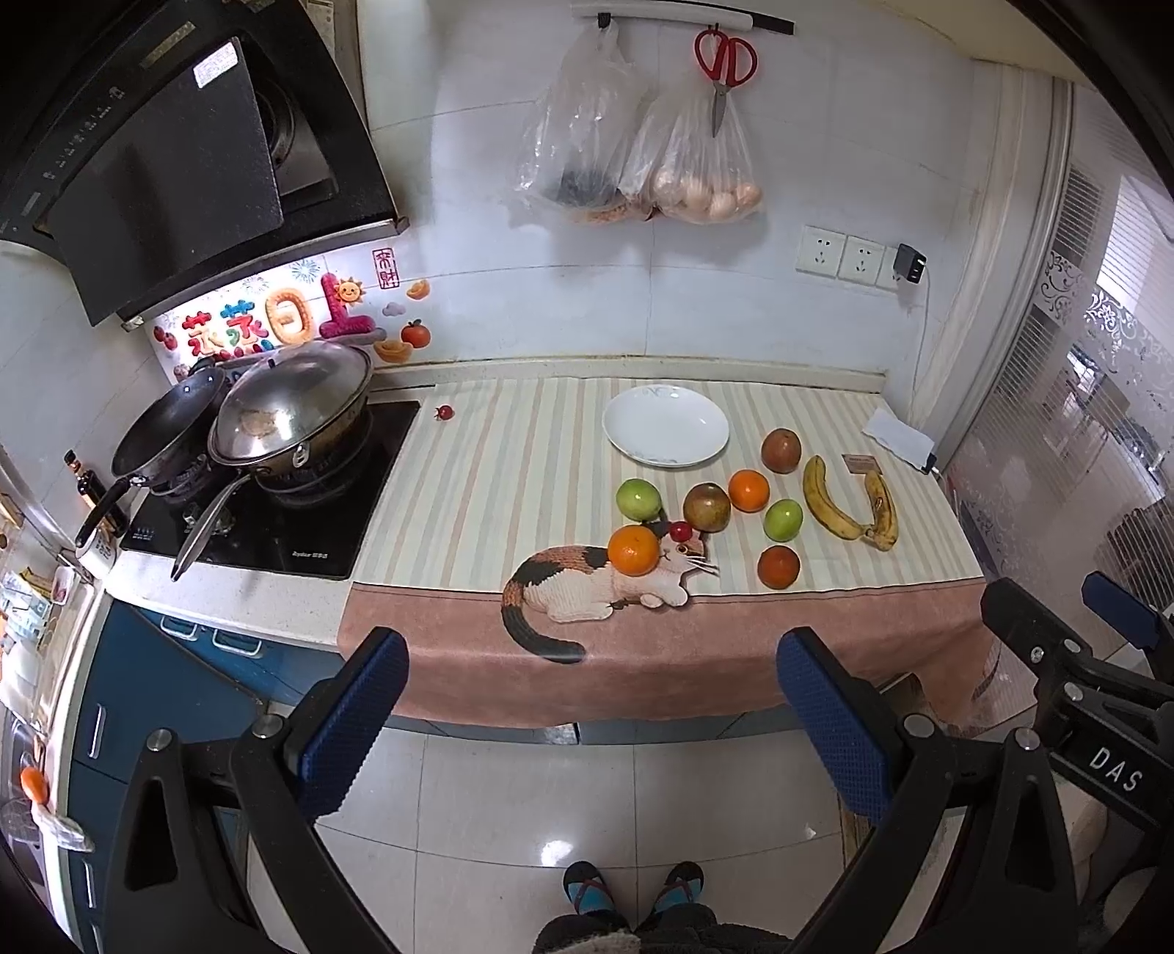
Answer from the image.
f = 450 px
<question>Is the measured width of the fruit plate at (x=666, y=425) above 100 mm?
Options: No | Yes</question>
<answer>Yes</answer>
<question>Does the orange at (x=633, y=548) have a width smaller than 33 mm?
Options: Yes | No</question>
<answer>No</answer>
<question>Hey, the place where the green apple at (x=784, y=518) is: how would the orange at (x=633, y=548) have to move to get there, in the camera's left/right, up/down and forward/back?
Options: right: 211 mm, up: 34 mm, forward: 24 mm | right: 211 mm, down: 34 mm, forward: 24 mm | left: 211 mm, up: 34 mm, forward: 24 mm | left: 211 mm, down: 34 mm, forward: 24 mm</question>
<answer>right: 211 mm, up: 34 mm, forward: 24 mm</answer>
